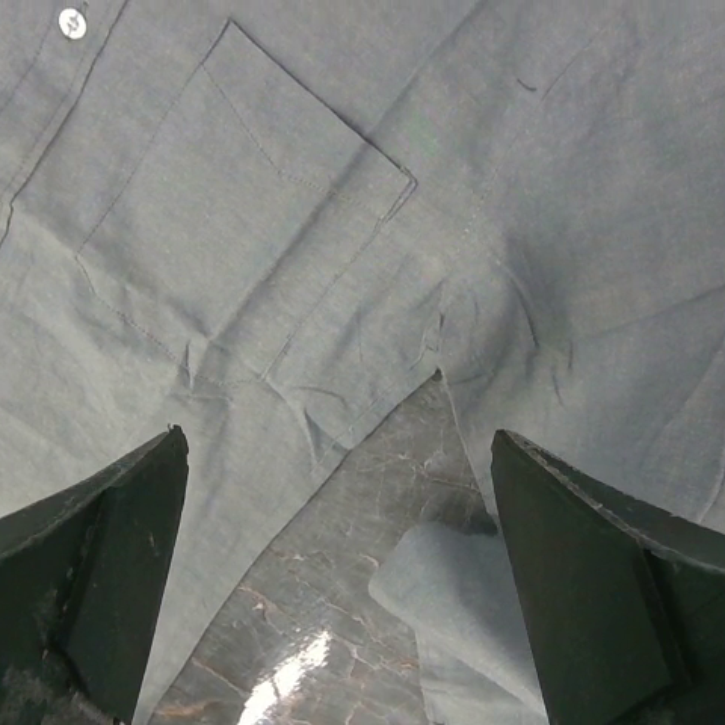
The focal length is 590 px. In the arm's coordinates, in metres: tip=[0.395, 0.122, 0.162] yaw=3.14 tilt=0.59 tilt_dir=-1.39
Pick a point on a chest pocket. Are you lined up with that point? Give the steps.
Chest pocket: pixel (252, 200)
Where the gripper would land: (377, 321)
Offset right in the picture ≈ -0.059 m
Offset up in the picture ≈ 0.057 m
Picture right, in the arm's axes = (cos(yaw), sin(yaw)) = (cos(3.14), sin(3.14)) = (-1.000, 0.002)
Picture up, in the arm's axes = (-sin(yaw), cos(yaw)) = (-0.002, -1.000)
Move = offset right * picture right + offset up * picture up = -0.059 * (-1.000, 0.002) + 0.057 * (-0.002, -1.000) = (0.059, -0.057) m
Target = tip + move = (0.395, 0.122) + (0.059, -0.057) = (0.454, 0.065) m
Length of the move = sqrt(0.059^2 + (-0.057)^2) = 0.082 m
Lined up (within 0.02 m)? 0.082 >= 0.02, so no
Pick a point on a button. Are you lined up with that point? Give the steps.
Button: pixel (74, 26)
Where the gripper would land: (377, 321)
Offset right in the picture ≈ -0.136 m
Offset up in the picture ≈ 0.133 m
Picture right, in the arm's axes = (cos(yaw), sin(yaw)) = (cos(3.14), sin(3.14)) = (-1.000, 0.002)
Picture up, in the arm's axes = (-sin(yaw), cos(yaw)) = (-0.002, -1.000)
Move = offset right * picture right + offset up * picture up = -0.136 * (-1.000, 0.002) + 0.133 * (-0.002, -1.000) = (0.136, -0.133) m
Target = tip + move = (0.395, 0.122) + (0.136, -0.133) = (0.531, -0.011) m
Length of the move = sqrt(0.136^2 + (-0.133)^2) = 0.190 m
Lined up (within 0.02 m)? 0.190 >= 0.02, so no
